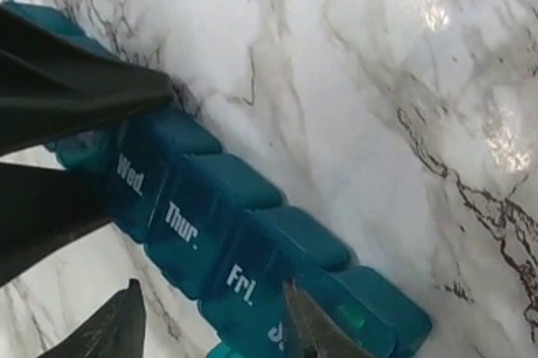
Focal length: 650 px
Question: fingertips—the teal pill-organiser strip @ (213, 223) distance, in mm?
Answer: 41 mm

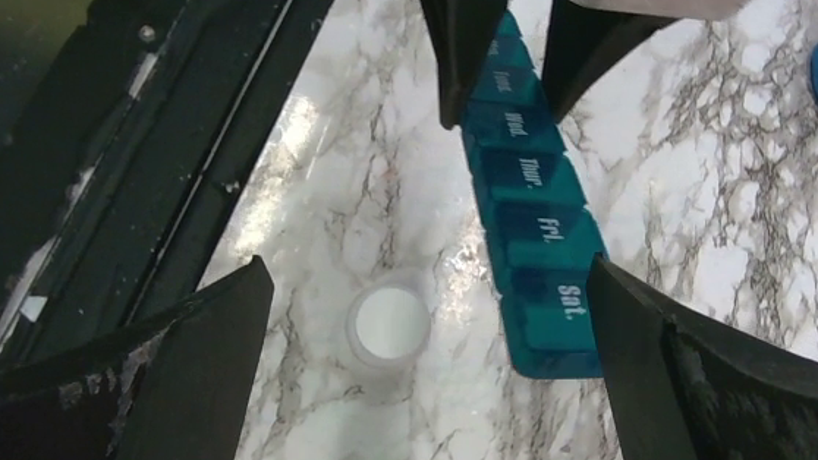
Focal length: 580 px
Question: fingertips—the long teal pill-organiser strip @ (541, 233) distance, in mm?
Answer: 65 mm

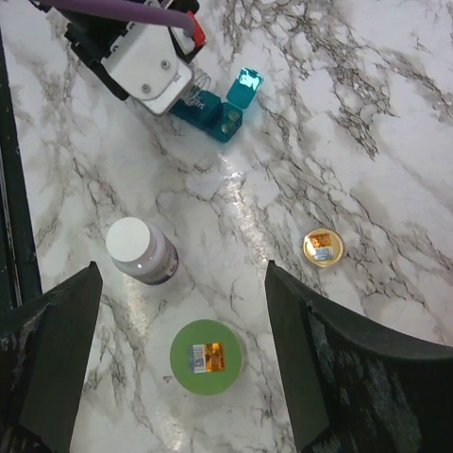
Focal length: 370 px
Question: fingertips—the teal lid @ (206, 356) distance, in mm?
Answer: 119 mm

